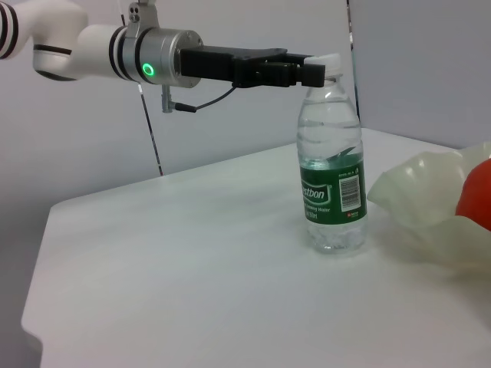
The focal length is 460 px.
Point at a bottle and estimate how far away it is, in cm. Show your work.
Position in the image: (330, 143)
Endpoints: (320, 57), (341, 252)
Apparent size = √((341 - 320)² + (252 - 57)²) = 196 px
Actual size ≈ 17.8 cm
Distance from the camera = focal length × actual size / apparent size = 460 × 17.8 / 196 = 41.8 cm
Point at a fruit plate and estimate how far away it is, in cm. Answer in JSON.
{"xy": [420, 191], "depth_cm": 48.5}
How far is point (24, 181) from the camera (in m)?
0.779
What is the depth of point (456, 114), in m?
0.677
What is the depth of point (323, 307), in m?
0.373
